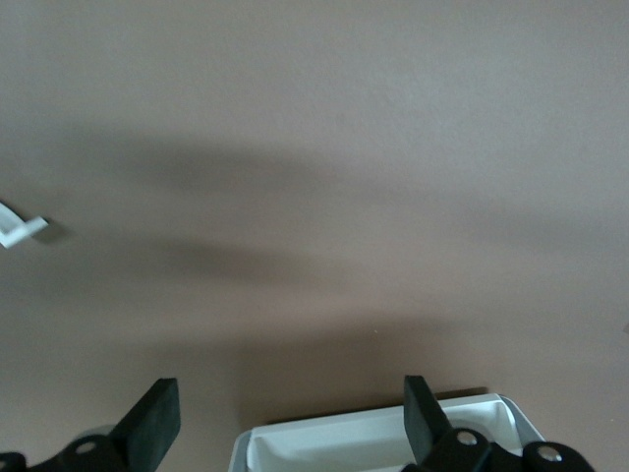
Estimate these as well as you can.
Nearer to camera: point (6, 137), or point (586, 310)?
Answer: point (6, 137)
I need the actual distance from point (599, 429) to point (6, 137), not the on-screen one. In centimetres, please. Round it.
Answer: 63 centimeters
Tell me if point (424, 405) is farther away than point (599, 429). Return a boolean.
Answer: false
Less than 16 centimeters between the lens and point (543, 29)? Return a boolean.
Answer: false
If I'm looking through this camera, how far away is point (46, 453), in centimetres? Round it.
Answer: 38 centimeters
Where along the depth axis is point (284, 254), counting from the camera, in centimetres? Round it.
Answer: 34 centimeters
